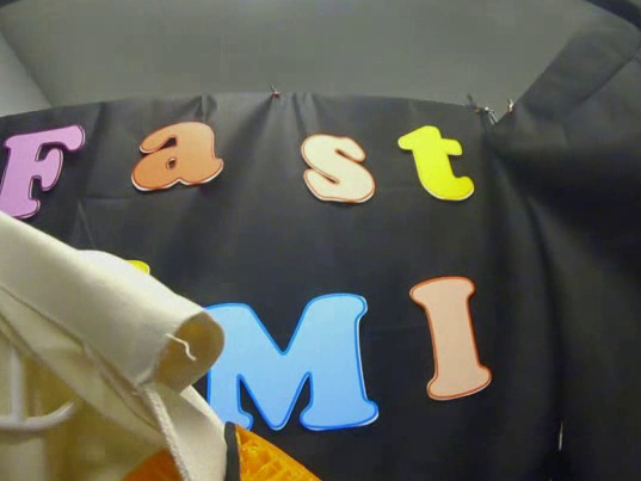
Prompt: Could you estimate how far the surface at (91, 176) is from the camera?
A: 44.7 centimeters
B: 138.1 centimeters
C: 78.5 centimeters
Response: C

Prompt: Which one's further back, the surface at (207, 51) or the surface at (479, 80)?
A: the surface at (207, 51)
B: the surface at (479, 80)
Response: B

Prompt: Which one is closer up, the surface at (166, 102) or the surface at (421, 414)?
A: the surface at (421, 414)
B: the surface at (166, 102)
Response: A

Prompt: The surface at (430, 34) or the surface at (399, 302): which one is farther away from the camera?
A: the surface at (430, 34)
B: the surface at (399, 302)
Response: A

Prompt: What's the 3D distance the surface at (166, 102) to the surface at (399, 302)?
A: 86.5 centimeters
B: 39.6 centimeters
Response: A

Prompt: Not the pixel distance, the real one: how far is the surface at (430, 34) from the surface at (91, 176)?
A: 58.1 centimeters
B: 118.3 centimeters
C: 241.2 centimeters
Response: C

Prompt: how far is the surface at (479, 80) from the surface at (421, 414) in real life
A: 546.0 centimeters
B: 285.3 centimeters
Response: B

